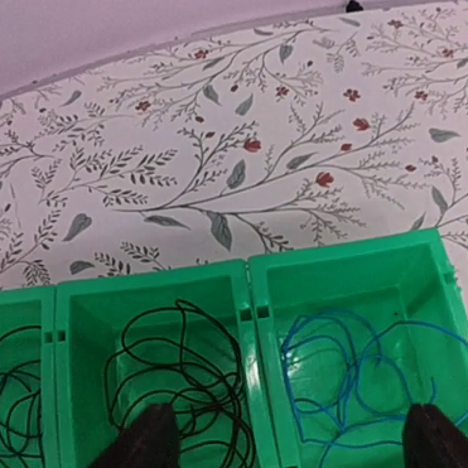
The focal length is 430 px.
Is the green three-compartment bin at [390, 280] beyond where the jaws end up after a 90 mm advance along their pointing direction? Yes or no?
yes
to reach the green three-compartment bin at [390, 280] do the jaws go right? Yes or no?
yes
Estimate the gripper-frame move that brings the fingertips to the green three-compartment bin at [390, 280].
72 mm right, 90 mm down, 189 mm forward
